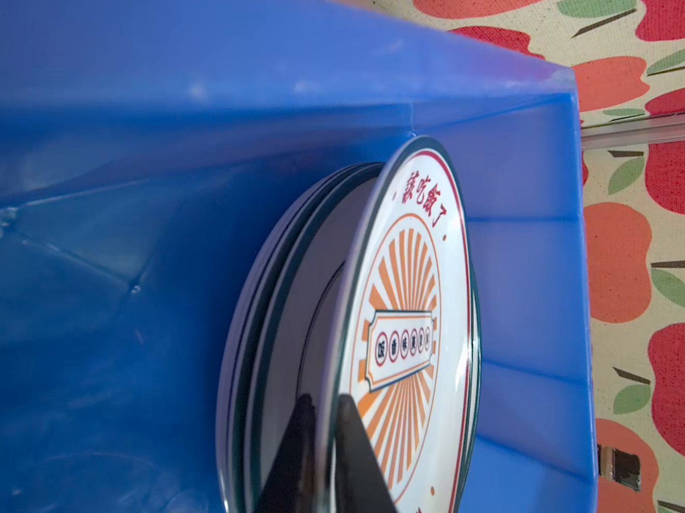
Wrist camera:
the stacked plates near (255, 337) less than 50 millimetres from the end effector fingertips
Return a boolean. True
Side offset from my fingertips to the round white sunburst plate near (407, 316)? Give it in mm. 40 millimetres right
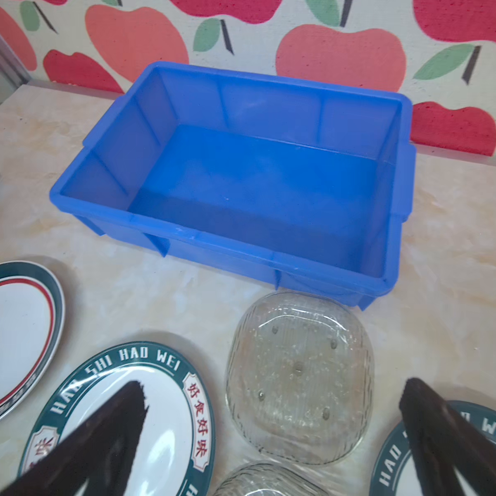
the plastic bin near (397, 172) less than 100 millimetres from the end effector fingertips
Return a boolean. False
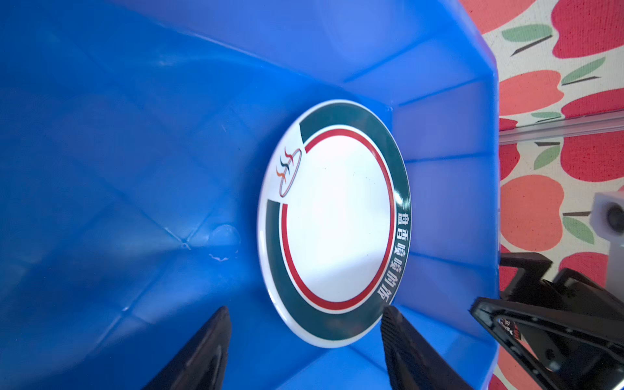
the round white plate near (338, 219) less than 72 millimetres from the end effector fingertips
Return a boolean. False
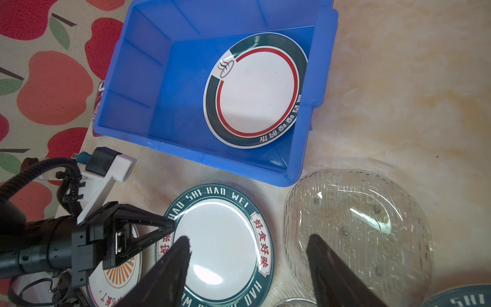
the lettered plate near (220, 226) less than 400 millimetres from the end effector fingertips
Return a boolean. True
